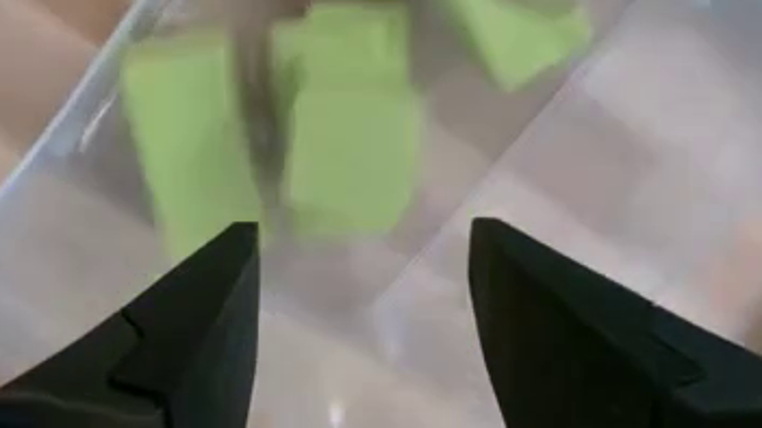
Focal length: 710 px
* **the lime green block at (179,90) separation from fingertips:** 9.5 centimeters
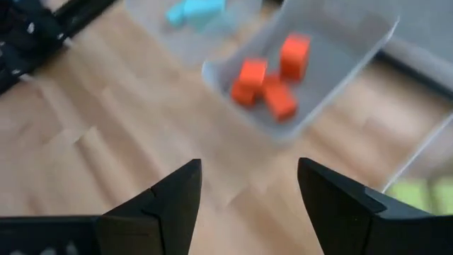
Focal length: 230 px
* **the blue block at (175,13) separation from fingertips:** 40.7 centimeters
